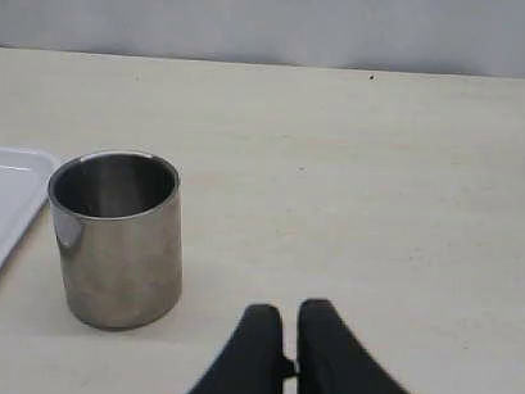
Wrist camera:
- Estimate the physical length of the cup located at <113, 199> from the picture. Report lengths in m.
- Maybe 0.105 metres.
- To pick up the cup located at <113, 199>, how wide is it across? Report lengths in m.
- My estimate is 0.067 metres.
